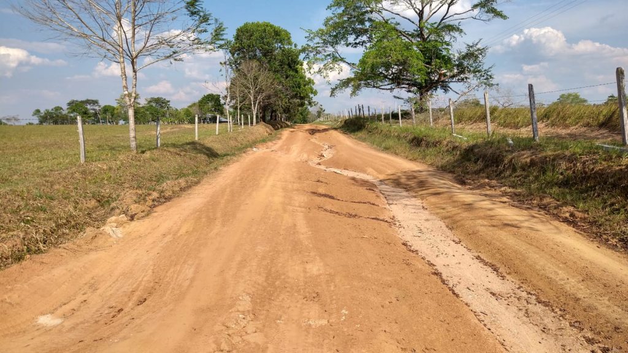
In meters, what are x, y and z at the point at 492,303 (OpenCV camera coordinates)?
(2.12, 1.51, 4.13)

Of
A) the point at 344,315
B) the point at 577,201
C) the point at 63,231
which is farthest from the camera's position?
the point at 577,201

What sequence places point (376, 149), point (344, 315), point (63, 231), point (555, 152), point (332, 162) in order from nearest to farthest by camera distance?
point (344, 315), point (63, 231), point (555, 152), point (332, 162), point (376, 149)

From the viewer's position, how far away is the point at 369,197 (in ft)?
29.2

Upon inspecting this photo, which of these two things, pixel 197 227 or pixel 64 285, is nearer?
pixel 64 285

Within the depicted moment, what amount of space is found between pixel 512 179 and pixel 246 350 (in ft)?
27.9

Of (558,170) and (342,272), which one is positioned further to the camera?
(558,170)

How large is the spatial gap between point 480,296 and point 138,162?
33.9ft

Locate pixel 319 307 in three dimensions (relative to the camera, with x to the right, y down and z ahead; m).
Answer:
(0.06, 1.36, 3.58)

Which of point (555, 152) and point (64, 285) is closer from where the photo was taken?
point (64, 285)

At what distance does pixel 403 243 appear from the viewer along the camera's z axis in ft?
19.4

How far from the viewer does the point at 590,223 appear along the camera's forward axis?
20.0ft

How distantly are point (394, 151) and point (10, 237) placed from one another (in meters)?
15.0

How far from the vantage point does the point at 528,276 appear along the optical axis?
15.4 feet

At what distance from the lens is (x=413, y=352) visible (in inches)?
117

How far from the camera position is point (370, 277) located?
427cm

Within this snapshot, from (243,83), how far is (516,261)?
31.0 metres

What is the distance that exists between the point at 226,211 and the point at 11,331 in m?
3.77

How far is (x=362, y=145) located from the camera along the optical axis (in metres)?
21.0

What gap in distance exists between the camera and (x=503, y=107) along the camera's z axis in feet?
57.1

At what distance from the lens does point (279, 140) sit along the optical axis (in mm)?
25844

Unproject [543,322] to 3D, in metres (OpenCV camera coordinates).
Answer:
(2.47, 1.58, 3.74)

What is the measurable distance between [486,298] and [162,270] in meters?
4.14
